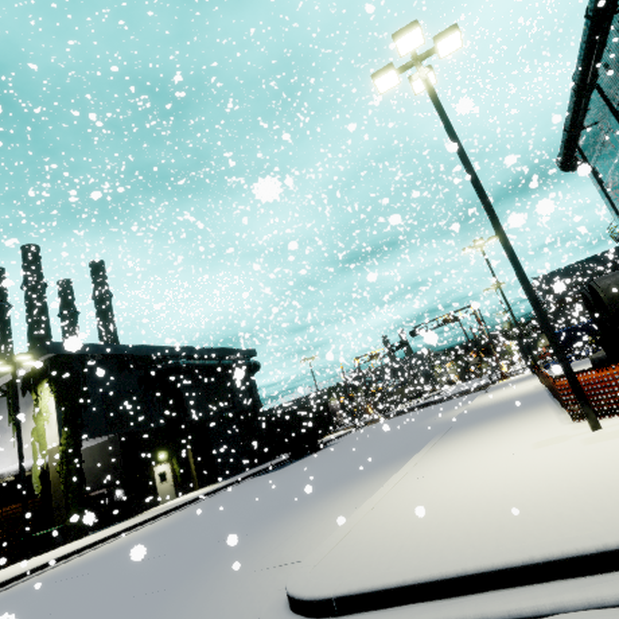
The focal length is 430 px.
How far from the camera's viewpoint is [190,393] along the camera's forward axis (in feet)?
117

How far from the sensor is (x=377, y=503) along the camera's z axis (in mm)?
8688

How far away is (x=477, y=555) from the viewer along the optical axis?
15.1 feet

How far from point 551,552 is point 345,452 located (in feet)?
74.9

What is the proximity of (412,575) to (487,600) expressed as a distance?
0.79 metres

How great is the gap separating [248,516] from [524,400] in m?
12.6

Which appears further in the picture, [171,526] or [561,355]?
[171,526]

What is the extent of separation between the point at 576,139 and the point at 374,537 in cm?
2918

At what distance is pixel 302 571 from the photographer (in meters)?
6.07

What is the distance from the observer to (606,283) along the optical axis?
1512 cm

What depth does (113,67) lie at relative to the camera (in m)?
7.35

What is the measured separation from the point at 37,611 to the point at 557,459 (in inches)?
473

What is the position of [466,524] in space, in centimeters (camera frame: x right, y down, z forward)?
(205, 276, 579)

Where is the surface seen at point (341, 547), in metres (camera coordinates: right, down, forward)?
(0.48, 3.47, 6.64)

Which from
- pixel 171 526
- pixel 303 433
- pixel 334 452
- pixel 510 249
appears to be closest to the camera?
pixel 510 249

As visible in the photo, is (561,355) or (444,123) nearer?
(561,355)

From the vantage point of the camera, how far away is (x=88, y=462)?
29712 mm

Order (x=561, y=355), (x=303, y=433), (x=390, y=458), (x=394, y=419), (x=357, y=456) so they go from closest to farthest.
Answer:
(x=561, y=355) → (x=390, y=458) → (x=357, y=456) → (x=303, y=433) → (x=394, y=419)

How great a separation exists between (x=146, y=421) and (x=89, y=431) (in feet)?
14.9

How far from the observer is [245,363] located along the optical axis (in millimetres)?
41083

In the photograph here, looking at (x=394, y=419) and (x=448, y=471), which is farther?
(x=394, y=419)

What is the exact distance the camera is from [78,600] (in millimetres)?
10472

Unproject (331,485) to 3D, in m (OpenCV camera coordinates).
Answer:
(0.78, 5.90, 15.16)
